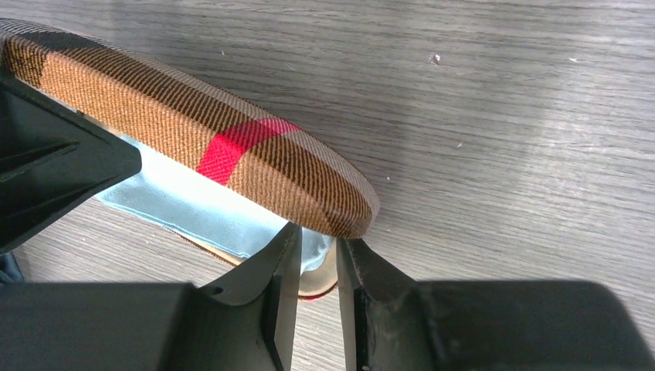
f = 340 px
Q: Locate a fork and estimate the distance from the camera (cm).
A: can't see any fork
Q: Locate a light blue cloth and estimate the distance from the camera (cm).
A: (193,209), 17.2 centimeters
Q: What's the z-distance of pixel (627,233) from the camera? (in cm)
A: 12.6 centimeters
